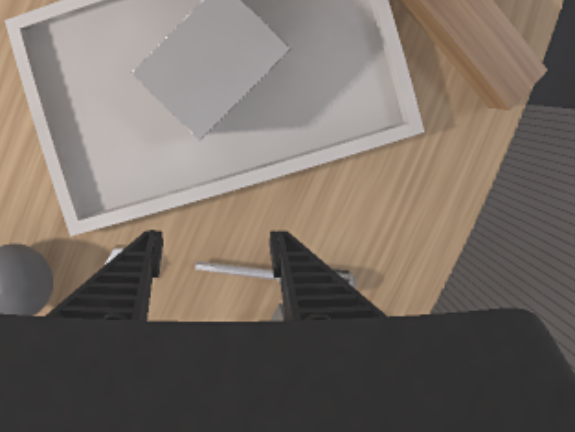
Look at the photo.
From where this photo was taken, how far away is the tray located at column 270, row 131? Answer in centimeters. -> Around 32.9 cm.
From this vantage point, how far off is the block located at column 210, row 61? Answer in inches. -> Depth: 11.0 in.
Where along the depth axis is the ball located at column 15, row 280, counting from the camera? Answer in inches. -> The ball located at column 15, row 280 sits about 11.6 in away.
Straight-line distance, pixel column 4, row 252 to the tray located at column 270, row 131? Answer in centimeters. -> About 15.8 cm, straight-line.
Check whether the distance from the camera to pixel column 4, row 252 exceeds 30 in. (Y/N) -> N
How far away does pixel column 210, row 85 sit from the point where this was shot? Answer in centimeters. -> That's 28.3 cm.
